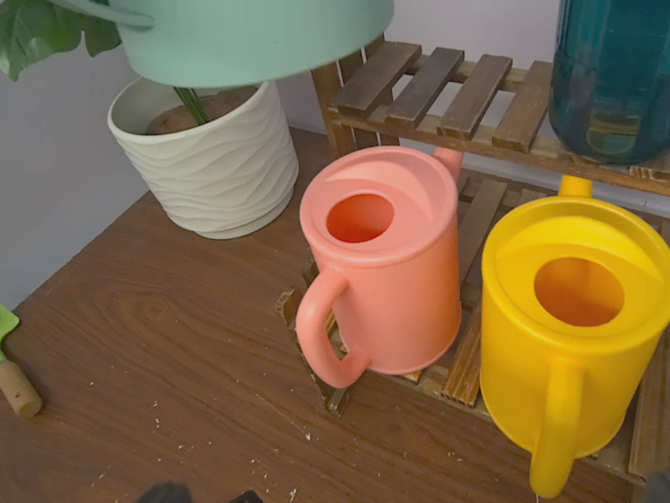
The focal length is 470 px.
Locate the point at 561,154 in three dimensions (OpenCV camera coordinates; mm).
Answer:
(139, -55, 267)

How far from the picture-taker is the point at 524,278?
0.217 m

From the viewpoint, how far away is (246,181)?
629 millimetres

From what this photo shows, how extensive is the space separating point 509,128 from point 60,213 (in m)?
0.675

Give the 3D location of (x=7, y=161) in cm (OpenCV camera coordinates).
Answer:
(-41.1, -11.0, 66.5)

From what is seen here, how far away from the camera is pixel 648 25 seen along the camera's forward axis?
0.543 ft

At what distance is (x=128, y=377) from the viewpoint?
588 mm

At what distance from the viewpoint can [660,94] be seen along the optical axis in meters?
0.196

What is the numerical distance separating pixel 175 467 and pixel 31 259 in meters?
0.390

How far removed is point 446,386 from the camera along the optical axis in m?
0.318

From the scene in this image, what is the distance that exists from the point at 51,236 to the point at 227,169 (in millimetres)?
307

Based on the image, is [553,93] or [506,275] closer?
[506,275]

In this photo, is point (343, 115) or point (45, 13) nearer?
point (343, 115)

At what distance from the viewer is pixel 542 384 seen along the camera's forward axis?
0.705ft

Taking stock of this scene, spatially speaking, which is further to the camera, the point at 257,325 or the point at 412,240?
the point at 257,325

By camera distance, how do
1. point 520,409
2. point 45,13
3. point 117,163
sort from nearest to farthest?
point 520,409 < point 45,13 < point 117,163

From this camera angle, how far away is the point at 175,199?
0.646 metres

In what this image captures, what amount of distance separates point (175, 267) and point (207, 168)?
0.158 metres

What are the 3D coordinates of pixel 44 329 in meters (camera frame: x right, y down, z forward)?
(-0.368, 0.092, 0.672)

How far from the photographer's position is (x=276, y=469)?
0.470 m

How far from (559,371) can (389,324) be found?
0.112 m

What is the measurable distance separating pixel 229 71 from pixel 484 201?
262mm

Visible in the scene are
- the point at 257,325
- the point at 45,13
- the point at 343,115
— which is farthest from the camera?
the point at 257,325
